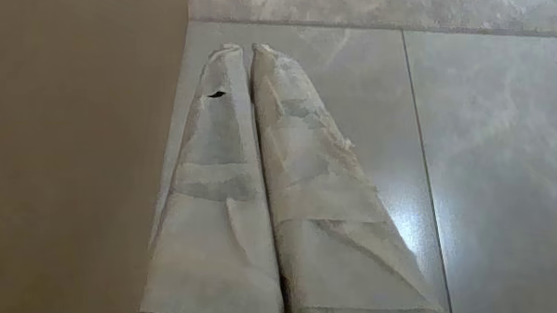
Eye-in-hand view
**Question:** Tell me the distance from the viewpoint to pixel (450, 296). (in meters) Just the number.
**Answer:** 0.86

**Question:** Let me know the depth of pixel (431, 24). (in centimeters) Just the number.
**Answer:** 119

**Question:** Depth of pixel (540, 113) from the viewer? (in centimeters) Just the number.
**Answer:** 106

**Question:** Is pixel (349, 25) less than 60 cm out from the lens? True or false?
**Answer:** false

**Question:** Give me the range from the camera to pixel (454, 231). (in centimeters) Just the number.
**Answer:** 91

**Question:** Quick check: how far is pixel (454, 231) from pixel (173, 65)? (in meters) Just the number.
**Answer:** 0.49

